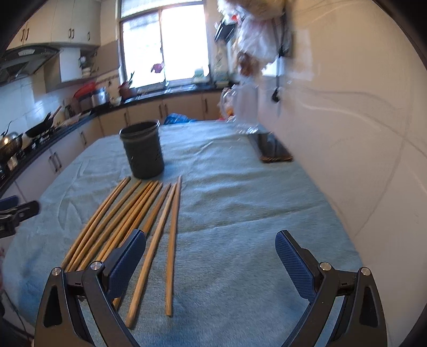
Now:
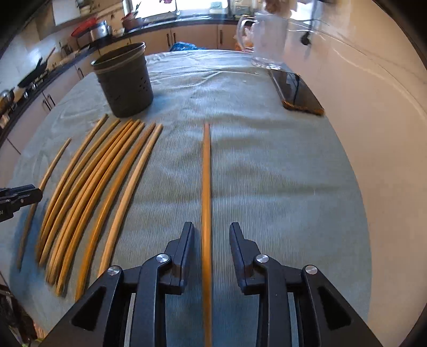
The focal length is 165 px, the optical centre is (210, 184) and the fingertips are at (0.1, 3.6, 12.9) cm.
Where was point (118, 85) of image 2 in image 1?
[141, 153]
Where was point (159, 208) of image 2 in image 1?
[183, 236]
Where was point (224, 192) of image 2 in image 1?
[226, 221]
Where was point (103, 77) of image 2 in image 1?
[129, 145]
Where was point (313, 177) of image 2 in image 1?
[288, 204]
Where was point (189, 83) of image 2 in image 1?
[189, 153]
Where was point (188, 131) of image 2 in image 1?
[196, 187]
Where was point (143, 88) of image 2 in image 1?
[158, 157]
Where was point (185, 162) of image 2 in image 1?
[197, 207]
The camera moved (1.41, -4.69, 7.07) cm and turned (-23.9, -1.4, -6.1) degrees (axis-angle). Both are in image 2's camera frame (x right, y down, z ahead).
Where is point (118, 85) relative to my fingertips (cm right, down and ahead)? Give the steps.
Match in image 1: (141, 153)
Lens distortion: too large to triangulate
Estimated depth ~ 16.1 cm
Right of the camera ~ -12.1 cm
Down from the camera ~ -13.0 cm
From the fingertips = (right, down, depth) - fingertips = (-12.1, -13.0, 16.1) - (0.1, 3.6, 12.9) = (-12.2, -16.6, 3.2) cm
Between the fingers? no
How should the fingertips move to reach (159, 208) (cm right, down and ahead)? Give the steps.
Match in image 1: (183, 236)
Lens distortion: small
Corrected for the turn = (183, 236) rotated by (23.9, 1.4, 6.1) degrees = (187, 163)
Shift in y = 163 - 208 = -45 px
Pixels from centre = 163 - 184 = -21 px
Depth = (focal length * move down - pixels from centre * move ahead) / shift = (165 * (-4.69) - (-21) * 7.07) / (-45) = (-773.85 - (-148.47)) / (-45) = -625.38 / (-45) = 13.9 cm
Right of the camera ~ -4.5 cm
Down from the camera ~ 2.1 cm
From the fingertips = (right, down, depth) - fingertips = (-4.5, 2.1, 13.9) - (0.1, 3.6, 12.9) = (-4.6, -1.5, 1.0) cm
Between the fingers? maybe
